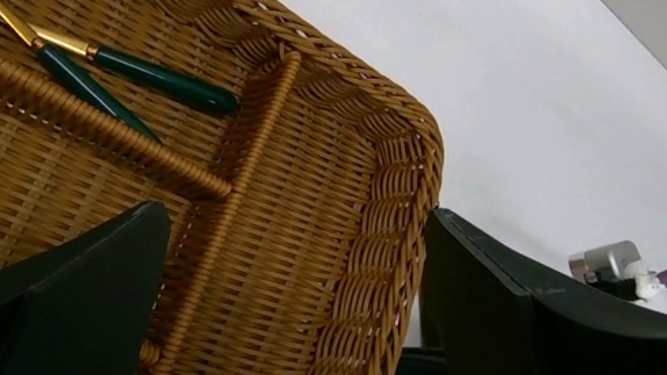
Are my fingertips within 100 millimetres of the wicker tray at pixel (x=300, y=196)? Return a boolean.
Answer:
false
